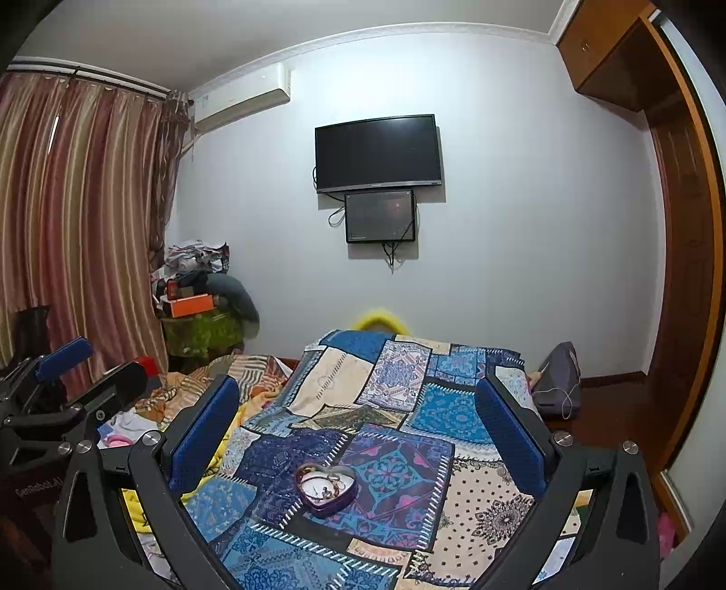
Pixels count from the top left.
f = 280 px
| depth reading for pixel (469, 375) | 2.7 feet |
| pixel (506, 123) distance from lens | 4.1 feet |
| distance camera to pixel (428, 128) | 4.4 feet |
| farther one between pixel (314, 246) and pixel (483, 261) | pixel (314, 246) |
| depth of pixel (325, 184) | 5.1 feet |
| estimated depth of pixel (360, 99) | 4.7 feet |
